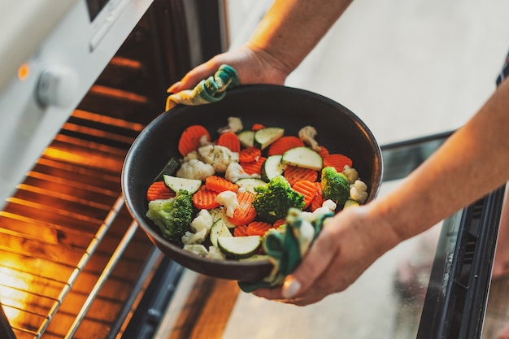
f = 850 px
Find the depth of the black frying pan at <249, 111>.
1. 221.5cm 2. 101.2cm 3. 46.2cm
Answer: 2. 101.2cm
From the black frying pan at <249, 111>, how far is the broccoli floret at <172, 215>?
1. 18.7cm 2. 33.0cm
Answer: 1. 18.7cm
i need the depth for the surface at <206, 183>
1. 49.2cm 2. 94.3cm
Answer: 2. 94.3cm
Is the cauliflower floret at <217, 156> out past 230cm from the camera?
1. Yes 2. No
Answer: 2. No
